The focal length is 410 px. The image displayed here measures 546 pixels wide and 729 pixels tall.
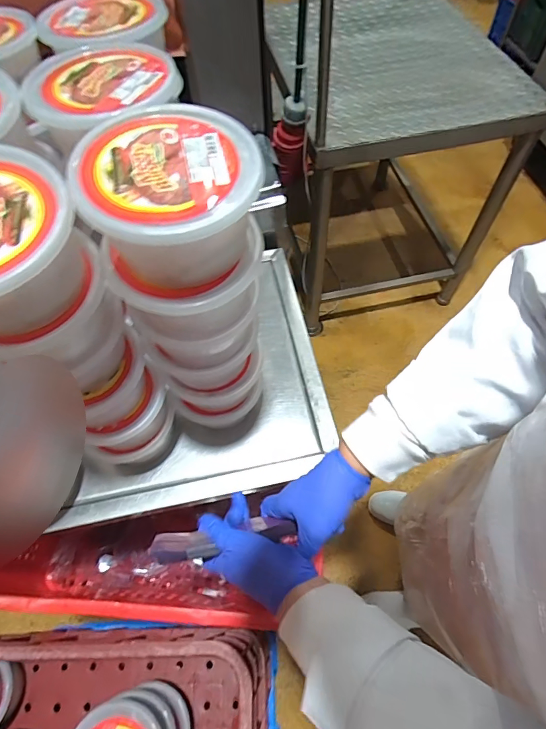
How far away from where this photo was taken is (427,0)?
4.312 feet

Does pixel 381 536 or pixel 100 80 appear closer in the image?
pixel 100 80

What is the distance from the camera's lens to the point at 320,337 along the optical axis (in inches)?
62.66

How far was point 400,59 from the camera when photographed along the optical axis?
1.172 meters

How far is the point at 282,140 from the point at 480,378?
82.3 centimetres

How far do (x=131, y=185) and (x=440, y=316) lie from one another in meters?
1.574

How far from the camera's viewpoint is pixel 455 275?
1.499 meters

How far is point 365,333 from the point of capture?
160.8 centimetres

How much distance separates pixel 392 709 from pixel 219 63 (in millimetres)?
950

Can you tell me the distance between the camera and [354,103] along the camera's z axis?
1.042 meters

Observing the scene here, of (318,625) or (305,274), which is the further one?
(305,274)

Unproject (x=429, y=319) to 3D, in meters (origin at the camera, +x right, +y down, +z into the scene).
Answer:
(0.619, -0.177, 1.618)

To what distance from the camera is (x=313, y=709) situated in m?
0.297

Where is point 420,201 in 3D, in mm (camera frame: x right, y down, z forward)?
(684, -754, 1890)

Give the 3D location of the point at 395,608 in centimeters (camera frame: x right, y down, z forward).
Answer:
(31.9, 63.5, 106.3)

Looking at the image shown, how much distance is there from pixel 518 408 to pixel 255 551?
0.892 ft

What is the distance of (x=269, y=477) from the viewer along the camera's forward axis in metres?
0.536

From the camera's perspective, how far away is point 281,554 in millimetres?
397

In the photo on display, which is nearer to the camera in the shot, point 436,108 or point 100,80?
point 100,80

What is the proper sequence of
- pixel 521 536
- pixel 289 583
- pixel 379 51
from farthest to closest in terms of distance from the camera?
pixel 379 51
pixel 289 583
pixel 521 536

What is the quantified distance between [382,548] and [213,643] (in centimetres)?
85.5

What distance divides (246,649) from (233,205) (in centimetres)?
59.3

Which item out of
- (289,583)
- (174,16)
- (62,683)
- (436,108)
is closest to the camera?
(289,583)
